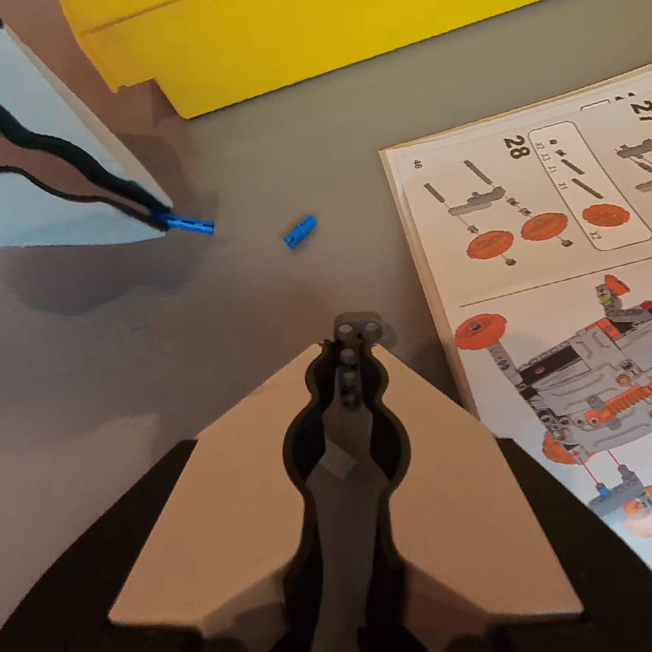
Operator: Determine the additional camera distance of the surface at 43,78 over the surface at 518,597. I need it in centimeters. Round it.
Robot: About 10 centimetres.
Operator: Can you tell me which is farther away, the surface at 38,512 or the surface at 604,573?
Robot: It would be the surface at 38,512.
Operator: Which is the far one, the surface at 217,519 or the surface at 37,146?
Robot: The surface at 37,146, I'd say.
Operator: How far off is the surface at 217,519 from the surface at 604,573 in centimeters? Round it.
Robot: That's roughly 6 centimetres.
Operator: What distance separates the surface at 325,605 from the camera in centimeters? Round it.
Robot: It's 13 centimetres away.
Operator: Give an estimate of the distance between the surface at 38,512 and the surface at 43,78. I need it in centimeters. Round it.
Robot: Best guess: 14 centimetres.
